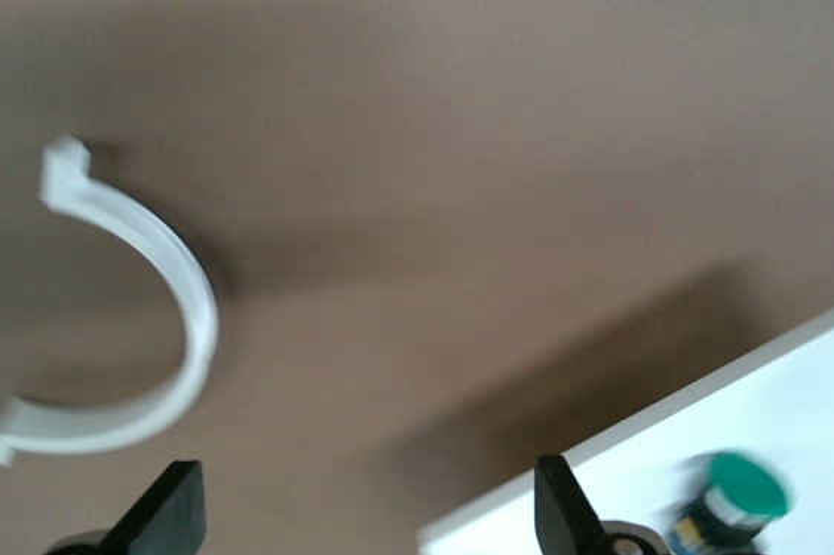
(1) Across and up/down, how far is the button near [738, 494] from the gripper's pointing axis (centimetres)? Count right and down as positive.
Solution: [17.9, 7.2]
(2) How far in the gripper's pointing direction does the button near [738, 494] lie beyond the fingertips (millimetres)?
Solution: 121
